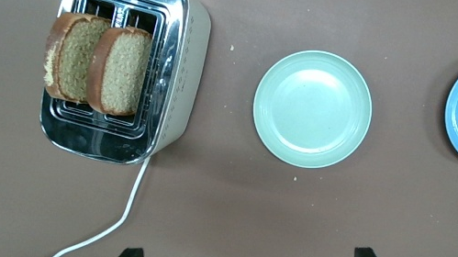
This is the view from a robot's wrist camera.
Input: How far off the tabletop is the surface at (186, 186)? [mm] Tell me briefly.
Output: The surface at (186, 186) is 0mm above the tabletop.
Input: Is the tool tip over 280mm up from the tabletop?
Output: yes
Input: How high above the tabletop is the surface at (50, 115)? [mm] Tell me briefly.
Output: Relative to the tabletop, the height of the surface at (50, 115) is 184mm.
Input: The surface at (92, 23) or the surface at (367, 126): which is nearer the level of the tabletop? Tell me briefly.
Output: The one that's lower is the surface at (367, 126).
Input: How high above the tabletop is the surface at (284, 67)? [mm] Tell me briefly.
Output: Measured up from the tabletop, the surface at (284, 67) is at 17mm.
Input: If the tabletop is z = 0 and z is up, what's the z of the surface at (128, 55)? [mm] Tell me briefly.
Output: Measured up from the tabletop, the surface at (128, 55) is at 193mm.
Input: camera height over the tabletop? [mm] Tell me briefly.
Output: The camera is 619mm above the tabletop.
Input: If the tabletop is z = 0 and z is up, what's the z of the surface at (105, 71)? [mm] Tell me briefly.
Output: Relative to the tabletop, the height of the surface at (105, 71) is 226mm.
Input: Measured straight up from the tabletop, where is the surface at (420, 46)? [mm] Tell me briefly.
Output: Relative to the tabletop, the height of the surface at (420, 46) is 0mm.
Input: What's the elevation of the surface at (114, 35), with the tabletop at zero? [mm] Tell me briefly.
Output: Measured up from the tabletop, the surface at (114, 35) is at 220mm.
